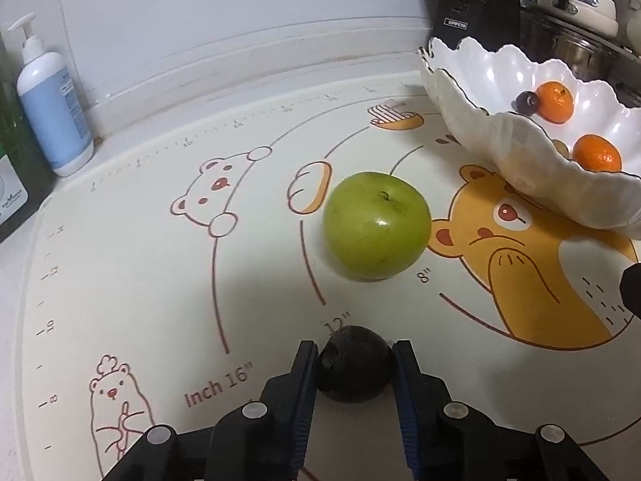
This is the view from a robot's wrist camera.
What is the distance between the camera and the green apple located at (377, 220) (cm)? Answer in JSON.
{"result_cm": 12.7}

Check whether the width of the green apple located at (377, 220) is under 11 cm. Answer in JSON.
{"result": true}

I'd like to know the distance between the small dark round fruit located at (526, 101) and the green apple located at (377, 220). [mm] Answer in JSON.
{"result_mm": 270}

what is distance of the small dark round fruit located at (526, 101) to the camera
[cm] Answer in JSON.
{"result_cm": 27.0}

